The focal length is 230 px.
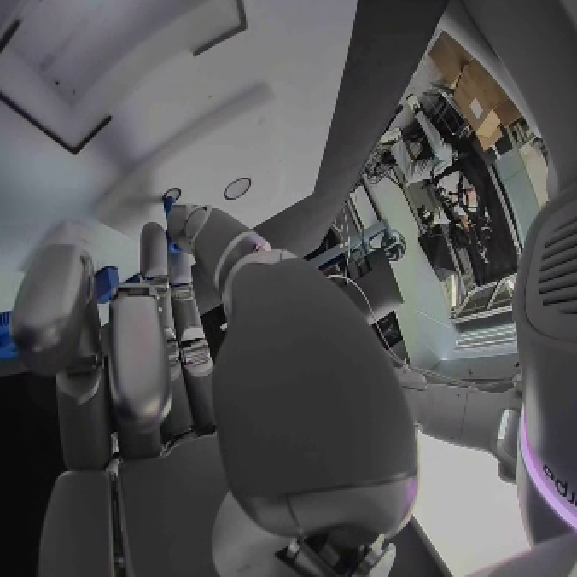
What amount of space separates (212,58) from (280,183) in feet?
0.445

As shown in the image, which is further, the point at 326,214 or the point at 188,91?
the point at 326,214

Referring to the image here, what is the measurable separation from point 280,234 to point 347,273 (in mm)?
1296

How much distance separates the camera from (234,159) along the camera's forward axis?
13.3 cm

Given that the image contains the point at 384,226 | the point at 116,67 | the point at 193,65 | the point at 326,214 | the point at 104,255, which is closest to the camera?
the point at 116,67

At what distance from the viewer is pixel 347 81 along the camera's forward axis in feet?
0.439

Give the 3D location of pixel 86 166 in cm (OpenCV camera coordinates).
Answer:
(-8.9, -4.7, 7.2)

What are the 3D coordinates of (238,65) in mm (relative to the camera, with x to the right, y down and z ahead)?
(-18, -80, 83)

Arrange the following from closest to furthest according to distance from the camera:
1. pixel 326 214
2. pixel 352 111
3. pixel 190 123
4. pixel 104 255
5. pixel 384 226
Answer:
pixel 190 123
pixel 104 255
pixel 352 111
pixel 326 214
pixel 384 226

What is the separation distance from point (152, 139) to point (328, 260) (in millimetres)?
1461

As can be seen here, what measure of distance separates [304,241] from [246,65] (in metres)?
0.415

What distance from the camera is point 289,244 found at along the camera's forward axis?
1.487 ft

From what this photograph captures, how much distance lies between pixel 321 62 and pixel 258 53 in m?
0.043

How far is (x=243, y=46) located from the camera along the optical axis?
0.076 meters

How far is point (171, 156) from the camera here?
0.097 metres

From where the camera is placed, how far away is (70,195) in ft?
0.246

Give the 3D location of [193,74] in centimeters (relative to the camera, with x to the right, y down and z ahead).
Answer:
(-3.5, -7.2, 7.4)

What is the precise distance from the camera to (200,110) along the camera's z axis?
0.298 feet

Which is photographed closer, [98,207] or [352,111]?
[98,207]

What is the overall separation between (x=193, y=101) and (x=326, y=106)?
0.100 meters

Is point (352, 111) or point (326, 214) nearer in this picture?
point (352, 111)

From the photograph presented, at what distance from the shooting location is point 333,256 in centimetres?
151.1

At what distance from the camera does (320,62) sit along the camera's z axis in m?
0.107
